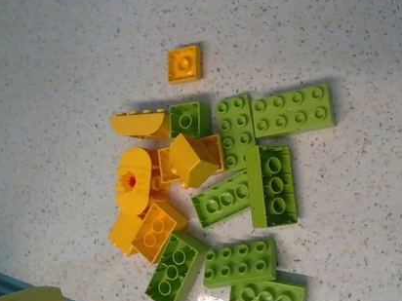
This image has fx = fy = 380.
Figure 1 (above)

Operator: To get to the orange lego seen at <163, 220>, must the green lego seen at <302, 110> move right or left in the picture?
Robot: left
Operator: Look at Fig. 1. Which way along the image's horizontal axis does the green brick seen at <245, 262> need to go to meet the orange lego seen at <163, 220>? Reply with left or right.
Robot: left
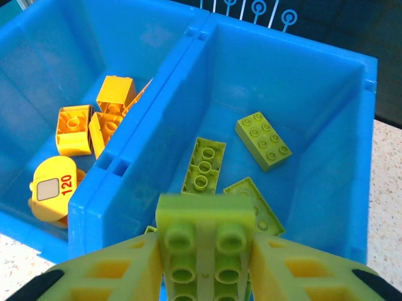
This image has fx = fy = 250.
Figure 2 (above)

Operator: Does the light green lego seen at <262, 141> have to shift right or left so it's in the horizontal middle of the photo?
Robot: left
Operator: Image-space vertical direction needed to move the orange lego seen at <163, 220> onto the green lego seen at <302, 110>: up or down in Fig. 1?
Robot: up
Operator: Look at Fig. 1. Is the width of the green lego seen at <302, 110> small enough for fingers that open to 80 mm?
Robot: Yes.
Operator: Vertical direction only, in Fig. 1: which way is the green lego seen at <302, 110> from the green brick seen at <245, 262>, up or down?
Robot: up
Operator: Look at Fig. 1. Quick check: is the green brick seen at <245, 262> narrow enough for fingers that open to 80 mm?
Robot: Yes.
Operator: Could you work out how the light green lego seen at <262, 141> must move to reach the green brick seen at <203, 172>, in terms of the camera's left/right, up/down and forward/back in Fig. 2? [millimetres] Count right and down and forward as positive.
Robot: [-65, 32, -26]
